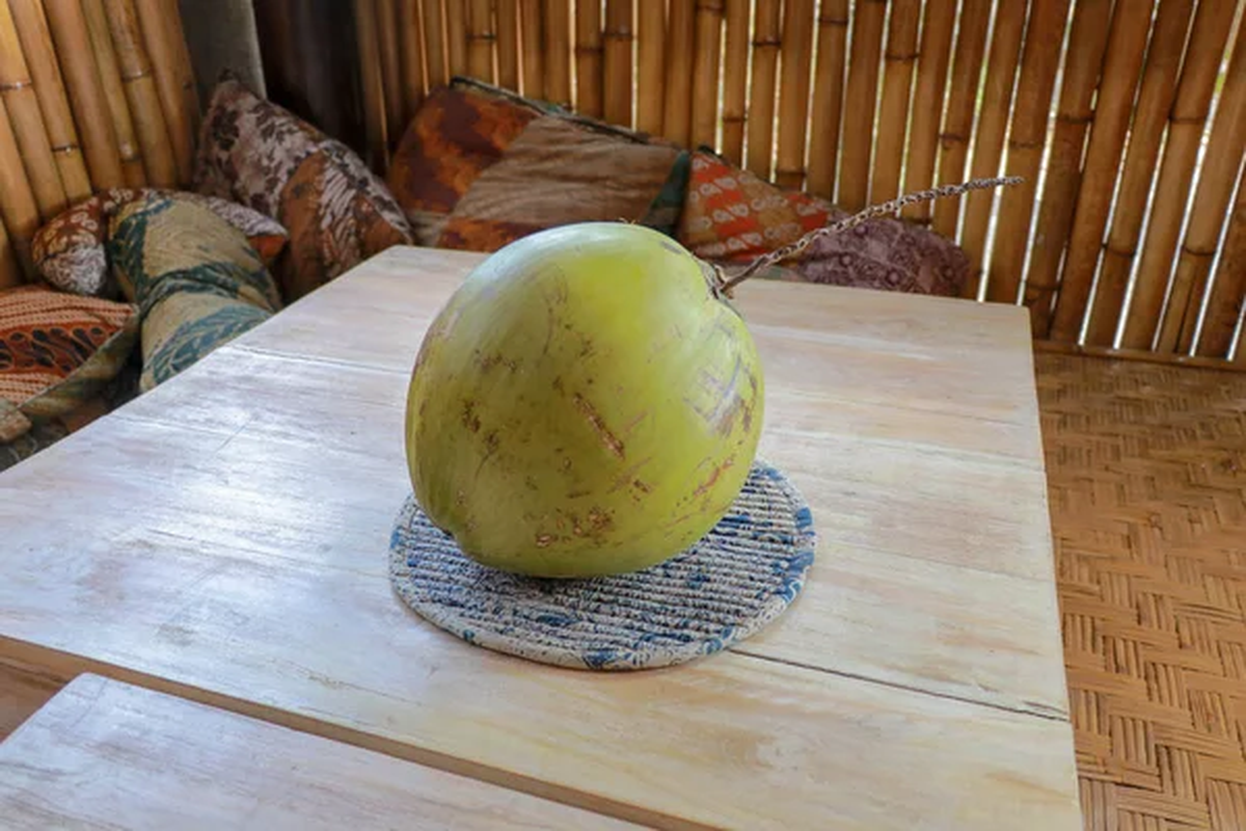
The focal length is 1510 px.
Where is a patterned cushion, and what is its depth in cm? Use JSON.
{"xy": [526, 171], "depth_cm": 205.2}
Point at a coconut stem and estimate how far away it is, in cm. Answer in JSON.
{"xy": [854, 223], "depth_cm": 79.9}
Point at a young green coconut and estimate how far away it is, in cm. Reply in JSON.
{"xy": [590, 399], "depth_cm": 73.6}
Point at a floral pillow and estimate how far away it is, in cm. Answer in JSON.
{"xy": [788, 217], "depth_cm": 193.7}
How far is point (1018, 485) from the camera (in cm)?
92.8
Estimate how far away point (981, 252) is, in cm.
199.7
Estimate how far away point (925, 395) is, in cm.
105.8
